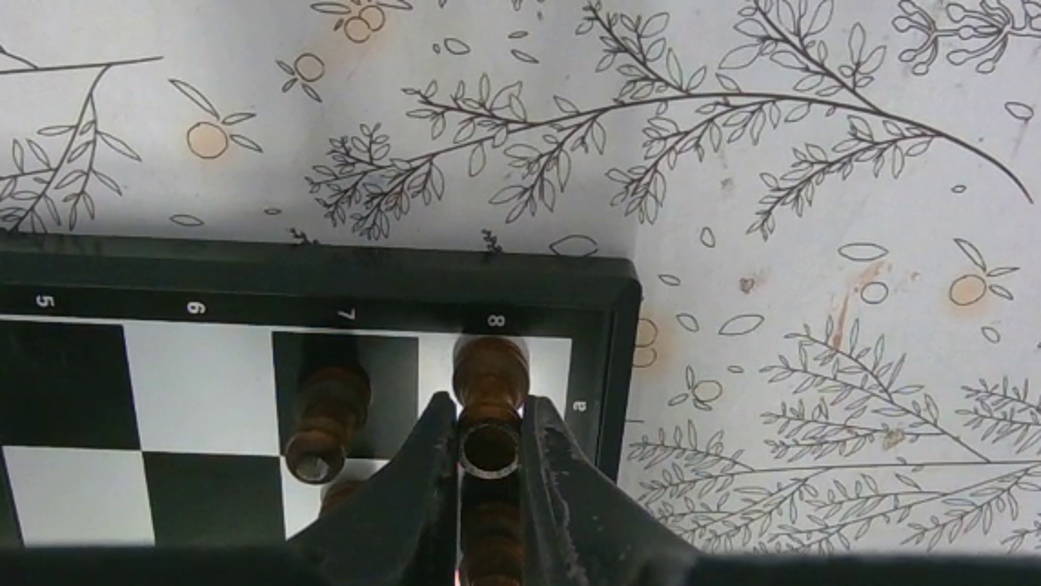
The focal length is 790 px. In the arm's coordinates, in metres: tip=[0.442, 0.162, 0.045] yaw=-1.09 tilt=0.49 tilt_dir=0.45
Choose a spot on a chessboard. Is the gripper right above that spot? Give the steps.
Chessboard: at (0, 392)
Spot straight below the gripper: (494, 411)
Gap right in the image ≈ -0.108 m
Gap up in the image ≈ -0.007 m, ignoring height (the point only appears above the landing spot because of the viewpoint)
Image right, in the arm's axes = (cos(yaw), sin(yaw)) = (cos(-1.09), sin(-1.09)) = (0.462, -0.887)
Image up, in the arm's axes = (-sin(yaw), cos(yaw)) = (0.887, 0.462)
Move = gap right × image right + gap up × image up = -0.108 × (0.462, -0.887) + (-0.007) × (0.887, 0.462) = (-0.056, 0.093) m
Target = tip + move = (0.442, 0.162) + (-0.056, 0.093) = (0.386, 0.255) m
Distance to move = √((-0.056)² + 0.093²) = 0.109 m
Lined up (within 0.02 m)? 0.109 ≥ 0.02, so no
